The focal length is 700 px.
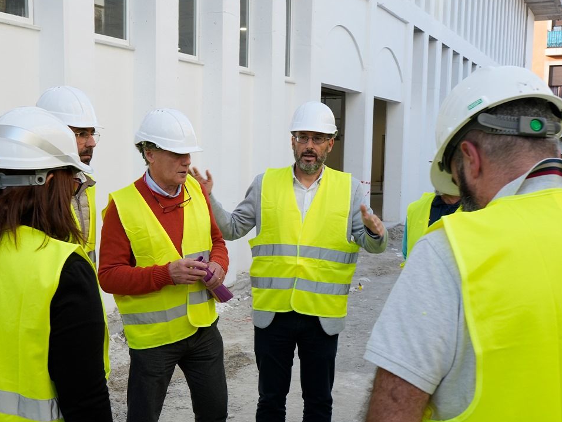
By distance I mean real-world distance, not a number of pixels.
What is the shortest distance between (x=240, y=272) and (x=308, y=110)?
6.32 meters

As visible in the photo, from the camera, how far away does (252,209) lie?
15.6 feet

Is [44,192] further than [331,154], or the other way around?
[331,154]

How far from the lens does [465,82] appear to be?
2.04m

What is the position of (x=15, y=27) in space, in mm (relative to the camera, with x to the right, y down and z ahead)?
(-2376, -1642, 6218)

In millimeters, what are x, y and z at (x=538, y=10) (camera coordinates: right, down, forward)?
(14035, -10917, 40104)

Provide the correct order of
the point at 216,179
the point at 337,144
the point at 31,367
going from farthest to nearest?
1. the point at 337,144
2. the point at 216,179
3. the point at 31,367

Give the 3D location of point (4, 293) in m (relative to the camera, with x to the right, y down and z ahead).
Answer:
(-0.87, 0.26, 2.14)

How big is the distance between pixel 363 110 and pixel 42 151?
13384 mm

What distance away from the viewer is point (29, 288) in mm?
2124

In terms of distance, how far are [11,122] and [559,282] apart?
1.88m

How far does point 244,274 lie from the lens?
10.8 metres

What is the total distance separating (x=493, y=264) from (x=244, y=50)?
31.6 feet

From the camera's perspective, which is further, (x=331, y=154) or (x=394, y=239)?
(x=331, y=154)

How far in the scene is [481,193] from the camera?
1.96 m

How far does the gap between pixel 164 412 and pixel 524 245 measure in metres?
4.34

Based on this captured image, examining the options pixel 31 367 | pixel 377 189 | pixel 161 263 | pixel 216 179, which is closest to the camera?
pixel 31 367

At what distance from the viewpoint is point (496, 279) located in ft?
5.48

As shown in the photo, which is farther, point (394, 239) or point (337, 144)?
point (337, 144)

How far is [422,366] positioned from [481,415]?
173 mm

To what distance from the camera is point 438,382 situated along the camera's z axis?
173 centimetres

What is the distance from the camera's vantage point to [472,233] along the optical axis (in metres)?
1.72

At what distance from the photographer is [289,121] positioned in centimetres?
1219
